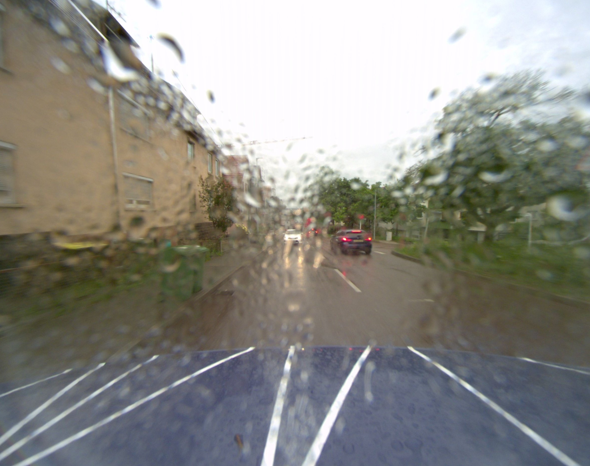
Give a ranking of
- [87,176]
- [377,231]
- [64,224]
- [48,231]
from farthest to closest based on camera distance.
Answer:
[377,231], [87,176], [64,224], [48,231]

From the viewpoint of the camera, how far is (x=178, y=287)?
4.44m

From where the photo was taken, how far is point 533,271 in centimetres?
556

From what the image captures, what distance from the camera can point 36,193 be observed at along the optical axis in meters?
5.33

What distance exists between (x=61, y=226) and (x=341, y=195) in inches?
1676

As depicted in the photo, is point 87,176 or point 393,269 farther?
point 393,269

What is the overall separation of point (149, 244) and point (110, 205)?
5.69 ft

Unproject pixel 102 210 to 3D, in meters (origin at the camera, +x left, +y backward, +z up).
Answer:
(6.12, -7.23, 0.70)

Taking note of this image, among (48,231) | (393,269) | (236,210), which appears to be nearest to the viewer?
(48,231)

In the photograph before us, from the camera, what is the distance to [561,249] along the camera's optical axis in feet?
22.0

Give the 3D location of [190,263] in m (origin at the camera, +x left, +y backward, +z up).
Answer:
(2.15, -4.70, -0.63)

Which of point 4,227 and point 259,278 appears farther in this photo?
point 259,278

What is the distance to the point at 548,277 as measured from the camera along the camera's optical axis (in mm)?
5376

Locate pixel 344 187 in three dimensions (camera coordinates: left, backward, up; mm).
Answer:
(-9784, -45365, 9076)

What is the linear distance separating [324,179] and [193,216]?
3375 centimetres

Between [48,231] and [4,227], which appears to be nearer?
[4,227]

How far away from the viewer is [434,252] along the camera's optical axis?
1052cm

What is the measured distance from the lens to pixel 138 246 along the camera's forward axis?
7.79 metres

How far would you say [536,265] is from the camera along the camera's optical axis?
5.88m

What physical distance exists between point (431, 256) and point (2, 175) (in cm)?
1350

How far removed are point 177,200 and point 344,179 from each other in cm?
3777

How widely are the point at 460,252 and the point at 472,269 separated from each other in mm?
3469

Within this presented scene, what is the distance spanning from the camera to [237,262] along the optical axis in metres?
10.6
